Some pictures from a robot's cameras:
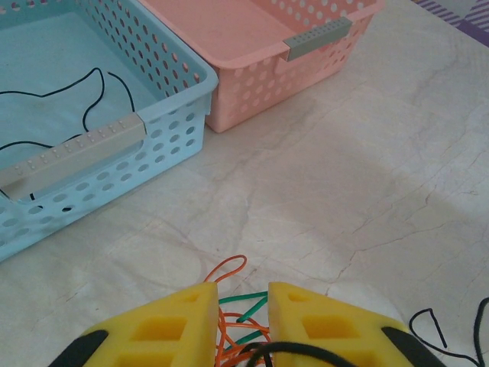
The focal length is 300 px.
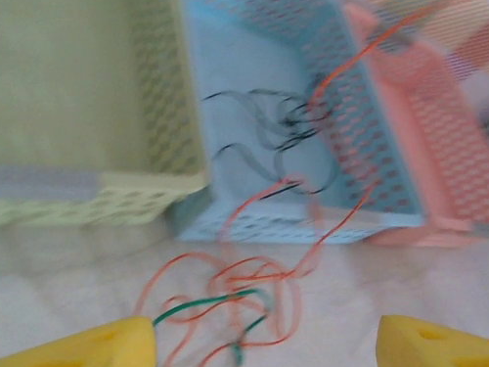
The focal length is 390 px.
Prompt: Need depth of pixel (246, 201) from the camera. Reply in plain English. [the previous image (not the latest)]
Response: That's 25.1 cm.

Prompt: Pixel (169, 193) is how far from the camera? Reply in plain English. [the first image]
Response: Approximately 24.8 cm.

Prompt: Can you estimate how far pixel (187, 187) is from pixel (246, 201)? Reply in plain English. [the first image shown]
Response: Around 5.1 cm, point to point.

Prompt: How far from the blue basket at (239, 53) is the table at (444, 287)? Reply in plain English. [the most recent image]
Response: Roughly 35.8 cm in a straight line.

